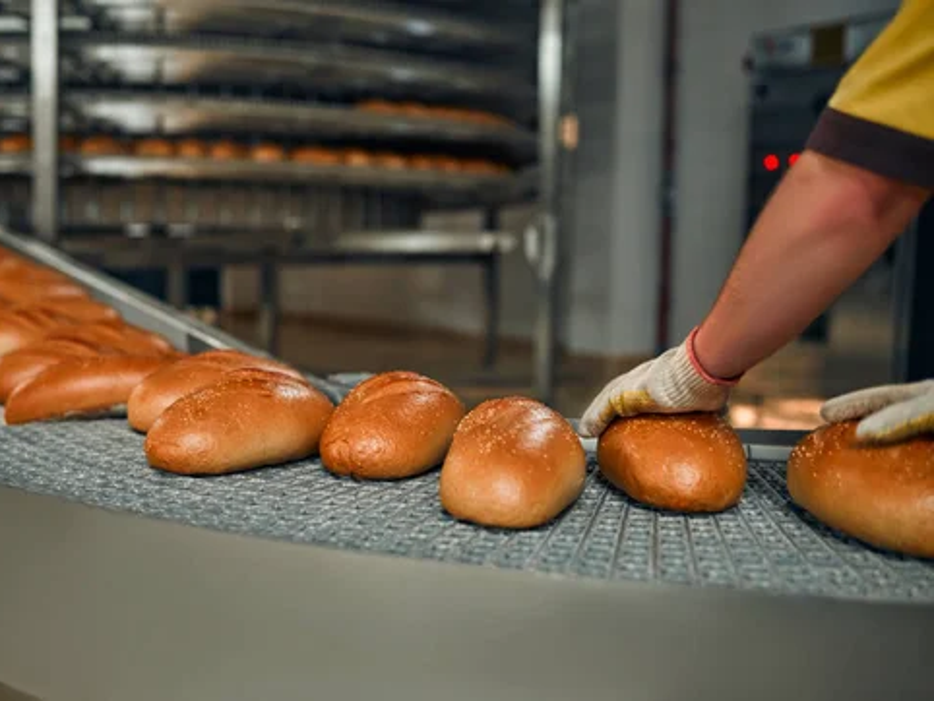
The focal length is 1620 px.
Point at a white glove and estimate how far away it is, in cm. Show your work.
Position in the image: (657, 390)
Opposite edges: (584, 413), (737, 378)
Size in pixels = √((737 − 584)² + (413 − 378)²) = 157 px
Actual size ≈ 16.0 cm
Distance from the camera = focal length × actual size / size in pixels = 1620 × 16.0 / 157 = 165.1 cm
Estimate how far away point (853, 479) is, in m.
1.504
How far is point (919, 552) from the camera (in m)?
1.446
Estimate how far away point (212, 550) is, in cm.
145.2
